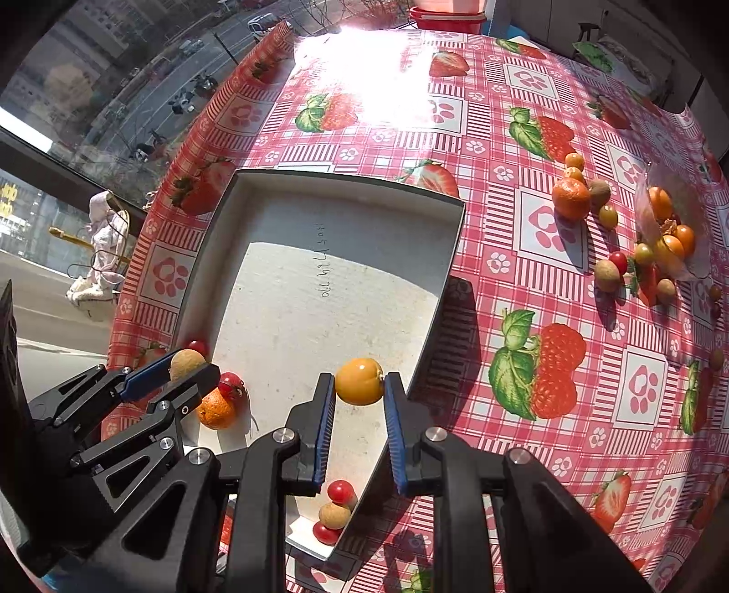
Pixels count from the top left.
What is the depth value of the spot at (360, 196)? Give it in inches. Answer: 8.2 in.
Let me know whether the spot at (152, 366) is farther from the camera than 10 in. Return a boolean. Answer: False
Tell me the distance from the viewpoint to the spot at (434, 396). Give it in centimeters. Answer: 19.9 cm.
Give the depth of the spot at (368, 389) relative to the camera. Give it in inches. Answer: 4.4 in.
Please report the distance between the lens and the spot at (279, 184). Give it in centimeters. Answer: 22.7 cm.
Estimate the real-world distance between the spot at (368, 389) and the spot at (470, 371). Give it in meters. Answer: 0.117 m.
